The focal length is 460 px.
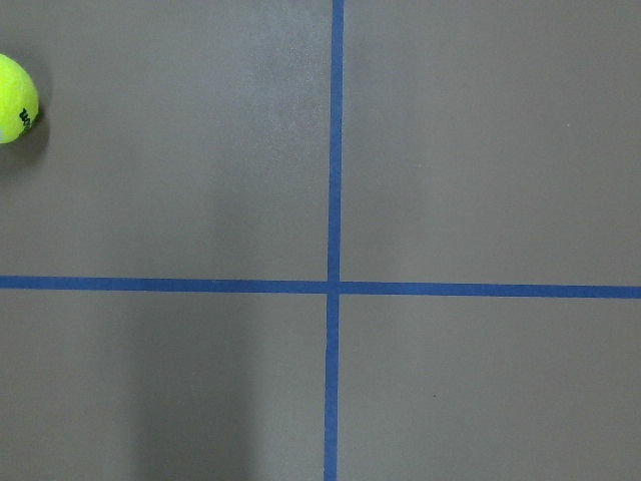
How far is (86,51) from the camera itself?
0.388 m

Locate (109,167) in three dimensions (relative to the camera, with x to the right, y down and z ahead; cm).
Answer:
(-17.3, -5.8, 37.8)

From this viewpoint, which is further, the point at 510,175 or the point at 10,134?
the point at 510,175

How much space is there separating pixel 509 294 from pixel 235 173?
9.72 inches

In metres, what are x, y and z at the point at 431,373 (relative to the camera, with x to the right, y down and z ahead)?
(0.089, 0.108, 0.371)

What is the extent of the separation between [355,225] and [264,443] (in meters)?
0.186

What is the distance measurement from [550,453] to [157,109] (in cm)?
42.5

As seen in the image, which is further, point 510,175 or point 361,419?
point 510,175

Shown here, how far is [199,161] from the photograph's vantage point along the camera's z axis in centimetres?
38.2

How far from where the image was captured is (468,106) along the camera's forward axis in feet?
1.308

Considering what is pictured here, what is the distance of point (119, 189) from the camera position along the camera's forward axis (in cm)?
37.6

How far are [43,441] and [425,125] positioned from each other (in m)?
0.395

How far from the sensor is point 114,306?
0.366 metres

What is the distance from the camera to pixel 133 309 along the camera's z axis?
366mm

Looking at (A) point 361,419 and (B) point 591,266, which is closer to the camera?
(A) point 361,419

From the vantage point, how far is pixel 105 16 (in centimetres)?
39.3

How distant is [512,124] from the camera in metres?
0.399

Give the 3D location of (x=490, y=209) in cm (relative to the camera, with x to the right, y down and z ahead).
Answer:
(14.3, -2.4, 38.9)

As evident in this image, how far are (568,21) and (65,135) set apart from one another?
447 mm

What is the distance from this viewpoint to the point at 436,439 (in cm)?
36.5
